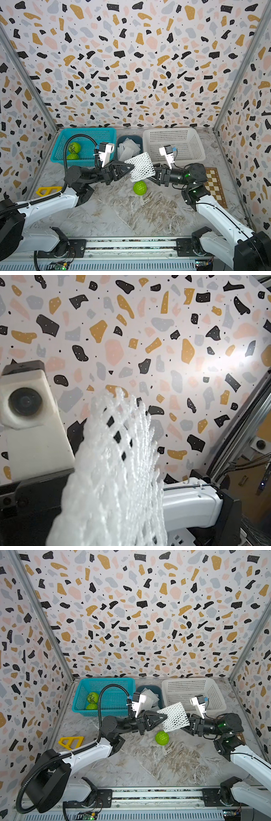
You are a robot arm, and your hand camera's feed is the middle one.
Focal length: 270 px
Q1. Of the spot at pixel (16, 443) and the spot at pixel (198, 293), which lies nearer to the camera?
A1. spot at pixel (16, 443)

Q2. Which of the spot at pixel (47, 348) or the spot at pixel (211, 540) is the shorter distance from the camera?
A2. spot at pixel (211, 540)

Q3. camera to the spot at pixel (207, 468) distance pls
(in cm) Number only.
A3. 78

